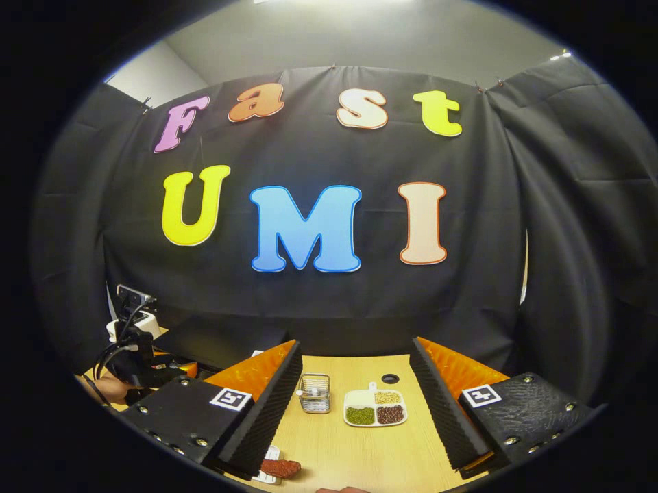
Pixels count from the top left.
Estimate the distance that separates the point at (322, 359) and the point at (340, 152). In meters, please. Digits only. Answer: 0.799
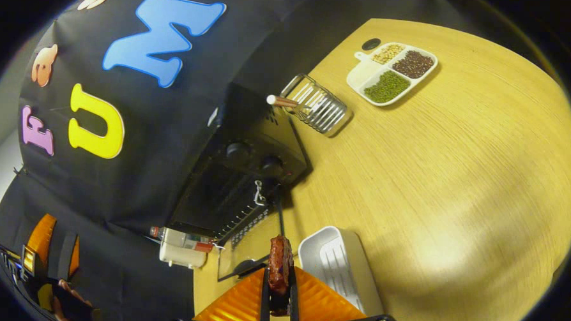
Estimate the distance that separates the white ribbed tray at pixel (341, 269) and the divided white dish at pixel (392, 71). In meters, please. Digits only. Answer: 0.361
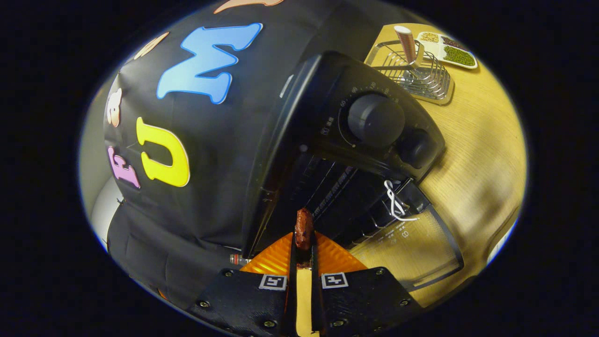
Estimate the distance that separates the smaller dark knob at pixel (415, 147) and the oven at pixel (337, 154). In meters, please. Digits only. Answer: 0.073
